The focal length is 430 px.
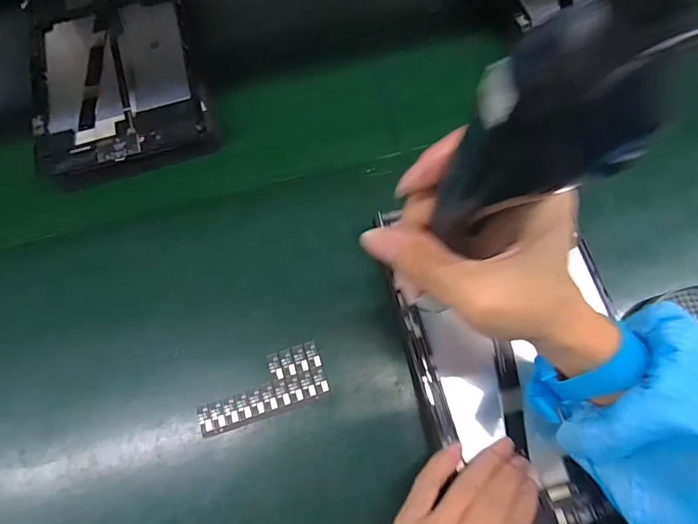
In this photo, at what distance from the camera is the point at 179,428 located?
32.3 cm

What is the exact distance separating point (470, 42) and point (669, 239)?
0.28 meters

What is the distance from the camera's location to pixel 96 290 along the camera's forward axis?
36.7 centimetres

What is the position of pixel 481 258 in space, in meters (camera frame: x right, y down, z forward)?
(0.055, -0.001, 0.180)

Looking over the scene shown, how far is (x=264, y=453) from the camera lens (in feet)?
1.03

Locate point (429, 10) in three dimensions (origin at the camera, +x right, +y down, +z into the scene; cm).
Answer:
(9.0, -27.8, 49.9)

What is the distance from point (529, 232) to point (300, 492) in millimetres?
244

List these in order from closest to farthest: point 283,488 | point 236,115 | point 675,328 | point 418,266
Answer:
point 418,266
point 675,328
point 283,488
point 236,115

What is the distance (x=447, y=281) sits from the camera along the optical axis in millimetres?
183

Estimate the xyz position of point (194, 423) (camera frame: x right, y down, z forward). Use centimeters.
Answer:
(-11.6, 12.3, 32.3)

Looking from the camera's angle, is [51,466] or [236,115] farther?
[236,115]

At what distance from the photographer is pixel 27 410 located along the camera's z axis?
335 mm

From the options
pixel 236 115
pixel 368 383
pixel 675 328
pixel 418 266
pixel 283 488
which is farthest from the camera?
pixel 236 115

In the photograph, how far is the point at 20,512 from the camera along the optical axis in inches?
11.97

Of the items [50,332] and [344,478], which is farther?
[50,332]

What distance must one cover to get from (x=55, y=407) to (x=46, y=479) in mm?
51

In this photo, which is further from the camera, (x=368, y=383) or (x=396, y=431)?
(x=368, y=383)

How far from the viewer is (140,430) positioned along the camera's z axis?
0.32 meters

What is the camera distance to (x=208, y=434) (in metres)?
0.32

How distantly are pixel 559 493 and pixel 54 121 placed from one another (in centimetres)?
50.3

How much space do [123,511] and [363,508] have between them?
0.565ft

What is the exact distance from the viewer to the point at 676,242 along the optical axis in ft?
1.18

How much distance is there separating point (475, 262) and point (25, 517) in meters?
0.36
